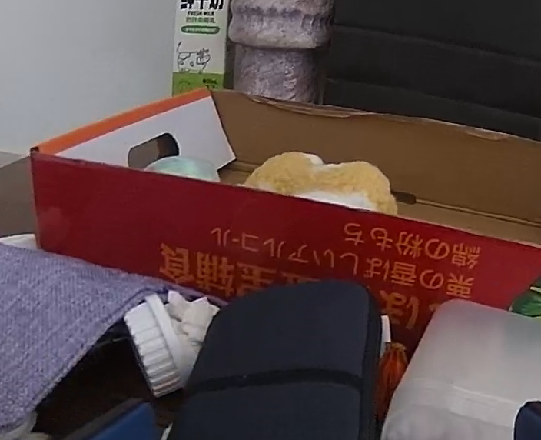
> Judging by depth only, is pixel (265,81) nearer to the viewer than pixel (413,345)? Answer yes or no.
no
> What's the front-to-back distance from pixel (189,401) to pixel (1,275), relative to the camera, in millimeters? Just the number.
40
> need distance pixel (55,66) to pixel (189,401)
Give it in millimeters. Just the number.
930
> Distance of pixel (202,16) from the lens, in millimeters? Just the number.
723
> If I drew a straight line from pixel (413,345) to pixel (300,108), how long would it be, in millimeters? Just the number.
269
